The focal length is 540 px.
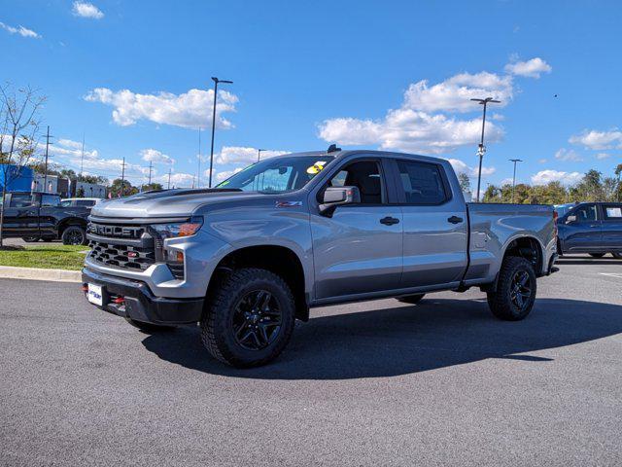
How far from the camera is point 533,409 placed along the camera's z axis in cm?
371

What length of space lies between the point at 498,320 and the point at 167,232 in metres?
4.59

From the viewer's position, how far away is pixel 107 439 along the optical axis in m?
3.04

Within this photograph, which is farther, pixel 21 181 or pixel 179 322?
pixel 21 181

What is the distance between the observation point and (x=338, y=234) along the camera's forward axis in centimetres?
491

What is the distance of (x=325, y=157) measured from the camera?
5418 millimetres

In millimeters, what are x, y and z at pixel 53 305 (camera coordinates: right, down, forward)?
(-3229, 910, 6723)

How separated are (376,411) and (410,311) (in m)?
3.89

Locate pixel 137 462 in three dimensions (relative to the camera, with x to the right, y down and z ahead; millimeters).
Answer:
(-898, 1185, 2770)

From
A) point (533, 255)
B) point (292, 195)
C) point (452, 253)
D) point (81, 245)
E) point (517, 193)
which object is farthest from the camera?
point (517, 193)

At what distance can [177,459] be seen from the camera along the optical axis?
2818 millimetres

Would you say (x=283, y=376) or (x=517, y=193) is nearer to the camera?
(x=283, y=376)

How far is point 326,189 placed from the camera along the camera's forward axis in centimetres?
490

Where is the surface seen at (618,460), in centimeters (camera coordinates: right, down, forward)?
(171, 126, 297)

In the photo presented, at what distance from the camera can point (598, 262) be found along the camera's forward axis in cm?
1661

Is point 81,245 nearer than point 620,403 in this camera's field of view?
No

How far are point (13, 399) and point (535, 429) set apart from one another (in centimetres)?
342

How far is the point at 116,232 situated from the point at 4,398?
1500mm

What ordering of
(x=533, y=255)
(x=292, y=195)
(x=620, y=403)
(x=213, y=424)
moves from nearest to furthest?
(x=213, y=424), (x=620, y=403), (x=292, y=195), (x=533, y=255)

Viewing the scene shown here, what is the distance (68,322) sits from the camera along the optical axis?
19.3ft

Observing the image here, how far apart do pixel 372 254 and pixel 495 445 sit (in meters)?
2.35

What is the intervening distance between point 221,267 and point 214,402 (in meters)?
1.13

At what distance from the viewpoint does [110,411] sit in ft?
11.3
